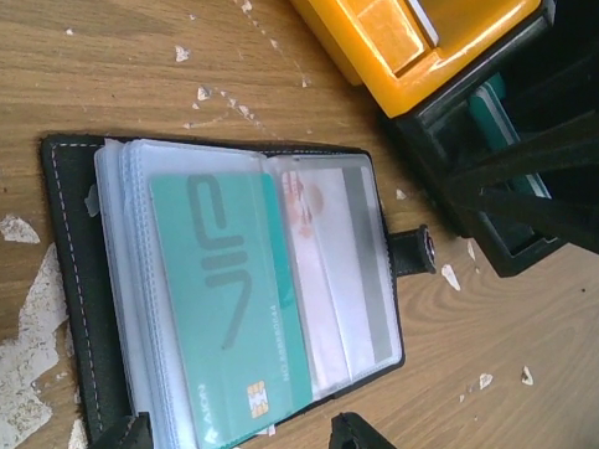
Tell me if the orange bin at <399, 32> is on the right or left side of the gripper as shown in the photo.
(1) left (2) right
2
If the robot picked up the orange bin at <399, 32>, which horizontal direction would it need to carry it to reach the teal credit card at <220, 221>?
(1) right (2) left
2
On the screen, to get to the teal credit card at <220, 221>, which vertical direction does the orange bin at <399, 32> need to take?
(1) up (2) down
2
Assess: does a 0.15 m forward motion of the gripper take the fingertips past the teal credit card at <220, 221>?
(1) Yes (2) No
1
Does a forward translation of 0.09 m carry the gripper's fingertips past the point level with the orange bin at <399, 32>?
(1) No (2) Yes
1
